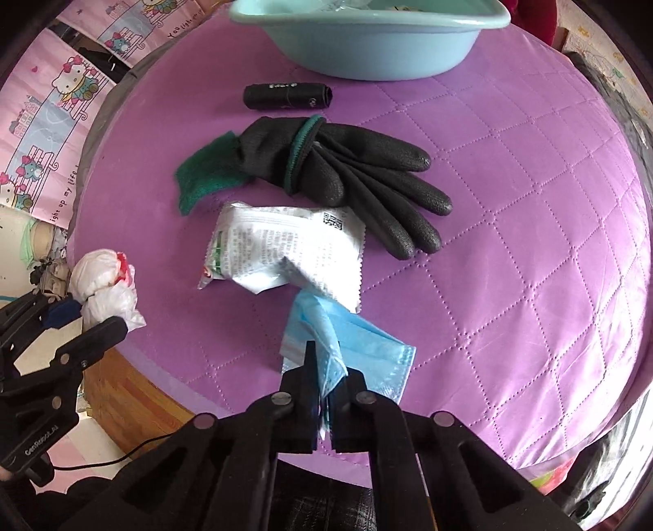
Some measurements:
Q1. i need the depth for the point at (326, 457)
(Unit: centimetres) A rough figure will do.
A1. ~15 cm

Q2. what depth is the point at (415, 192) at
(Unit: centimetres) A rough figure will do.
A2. ~14 cm

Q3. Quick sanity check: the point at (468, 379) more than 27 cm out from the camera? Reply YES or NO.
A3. NO

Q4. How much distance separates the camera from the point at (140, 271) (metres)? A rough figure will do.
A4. ~0.21 m

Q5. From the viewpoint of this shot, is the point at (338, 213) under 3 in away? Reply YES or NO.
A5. NO

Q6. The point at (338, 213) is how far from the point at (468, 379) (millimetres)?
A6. ~138 mm

